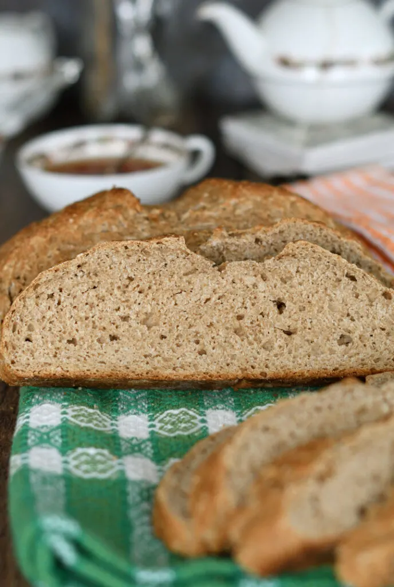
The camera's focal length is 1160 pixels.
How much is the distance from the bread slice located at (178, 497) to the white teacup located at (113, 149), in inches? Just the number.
15.0
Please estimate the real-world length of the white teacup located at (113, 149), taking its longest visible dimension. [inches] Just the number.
5.0
